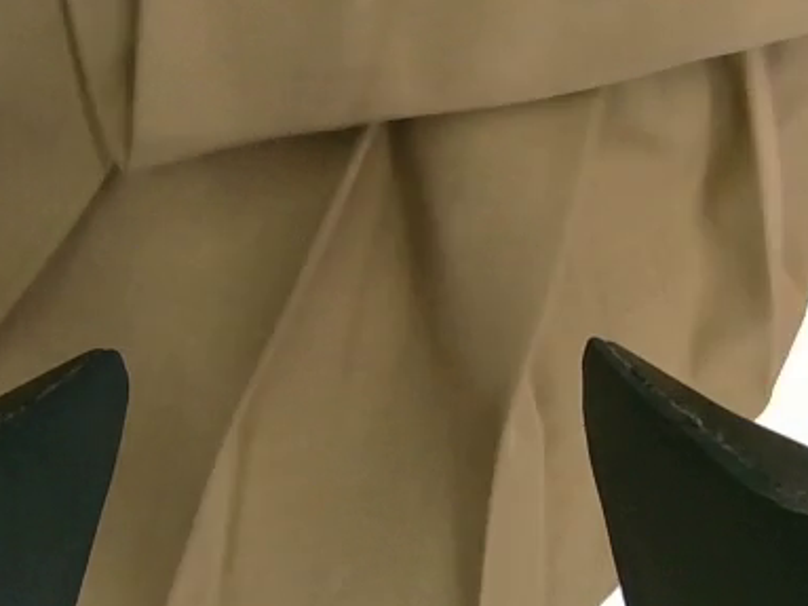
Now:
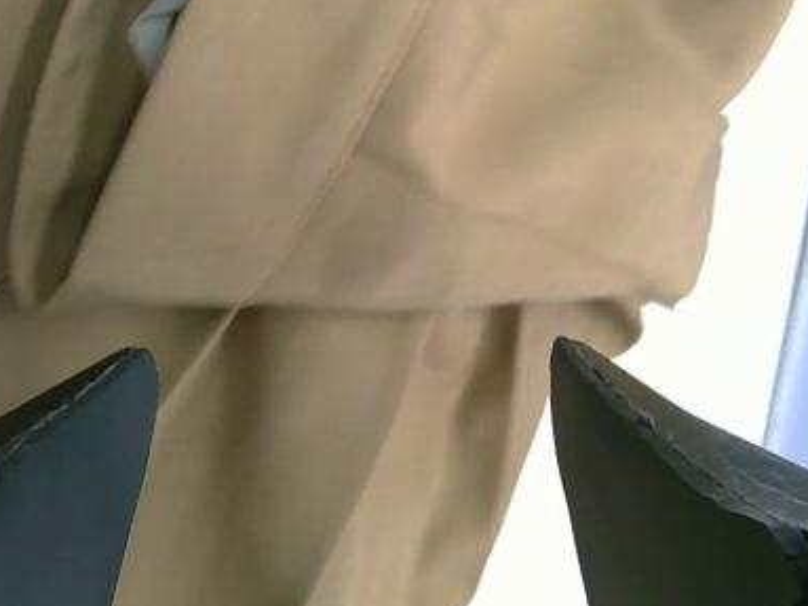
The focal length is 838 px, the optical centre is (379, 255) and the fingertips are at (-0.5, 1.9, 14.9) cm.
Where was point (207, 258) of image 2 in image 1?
[281, 88]
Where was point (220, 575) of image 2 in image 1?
[434, 393]
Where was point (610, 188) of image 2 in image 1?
out of view
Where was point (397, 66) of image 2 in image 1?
out of view
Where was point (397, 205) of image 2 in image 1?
out of view
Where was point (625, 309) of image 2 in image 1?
out of view
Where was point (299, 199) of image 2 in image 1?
[359, 1]
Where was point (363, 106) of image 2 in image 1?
out of view
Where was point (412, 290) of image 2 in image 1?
[535, 72]
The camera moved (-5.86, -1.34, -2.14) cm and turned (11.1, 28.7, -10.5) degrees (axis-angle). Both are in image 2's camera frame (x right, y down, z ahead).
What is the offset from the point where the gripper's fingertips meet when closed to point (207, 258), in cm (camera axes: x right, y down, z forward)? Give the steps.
Same point in image 1: (281, 88)
Lens distortion: small
With the camera's turn undone = (281, 88) rotated by (-11.1, -28.7, 10.5) degrees = (-179, 177)
Disparity in x = -179 - 207 = -386 px
Pixels from centre = -179 - 379 = -558 px
Depth = (focal length * move right - pixels from centre * move ahead) / disparity = (838 * (-5.86) - (-558) * (-2.14)) / (-386) = (-4910.68 - 1194.12) / (-386) = -6104.8 / (-386) = 15.8 cm
Right of the camera = (x - centre x) * depth / focal length = (207 - 379) * 15.8 / 838 = -3.2 cm
Down from the camera = (y - centre y) * depth / focal length = (258 - 255) * 15.8 / 838 = 0.1 cm
From the fingertips = (right, down, depth) - fingertips = (-3.2, 0.1, 15.8) - (-0.5, 1.9, 14.9) = (-2.7, -1.8, 0.9) cm
If I closed now, would that point be between the fingertips? no
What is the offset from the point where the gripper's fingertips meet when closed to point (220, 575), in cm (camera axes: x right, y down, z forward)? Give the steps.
Same point in image 1: (434, 393)
Lens distortion: small
With the camera's turn undone = (434, 393) rotated by (-11.1, -28.7, 10.5) degrees = (-69, 562)
Disparity in x = -69 - 220 = -289 px
Pixels from centre = -69 - 379 = -448 px
Depth = (focal length * move right - pixels from centre * move ahead) / disparity = (838 * (-5.86) - (-448) * (-2.14)) / (-289) = (-4910.68 - 958.72) / (-289) = -5869.4 / (-289) = 20.3 cm
Right of the camera = (x - centre x) * depth / focal length = (220 - 379) * 20.3 / 838 = -3.9 cm
Down from the camera = (y - centre y) * depth / focal length = (575 - 255) * 20.3 / 838 = 7.8 cm
From the fingertips = (right, down, depth) - fingertips = (-3.9, 7.8, 20.3) - (-0.5, 1.9, 14.9) = (-3.4, 5.9, 5.4) cm
If I closed now, would that point be between the fingertips? no
